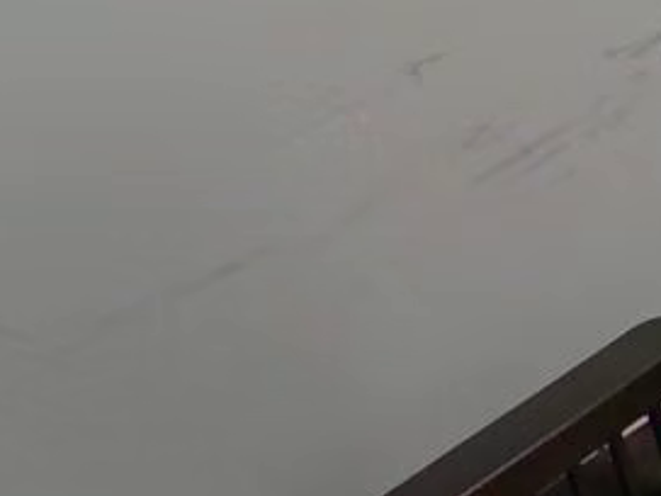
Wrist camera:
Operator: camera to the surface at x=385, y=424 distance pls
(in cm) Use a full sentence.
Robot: The distance from the camera to the surface at x=385, y=424 is 47.8 cm.
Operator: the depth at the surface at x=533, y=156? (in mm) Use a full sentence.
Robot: The camera is separated from the surface at x=533, y=156 by 486 mm.
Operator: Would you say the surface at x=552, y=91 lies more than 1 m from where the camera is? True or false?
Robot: False.
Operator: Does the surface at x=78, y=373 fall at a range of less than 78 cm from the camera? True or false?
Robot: True.
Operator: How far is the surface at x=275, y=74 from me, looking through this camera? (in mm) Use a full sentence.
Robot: Measured from the camera, the surface at x=275, y=74 is 411 mm away.
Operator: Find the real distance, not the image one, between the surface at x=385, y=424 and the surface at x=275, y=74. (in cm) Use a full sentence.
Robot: A straight line from the surface at x=385, y=424 to the surface at x=275, y=74 would be 18.2 cm long.
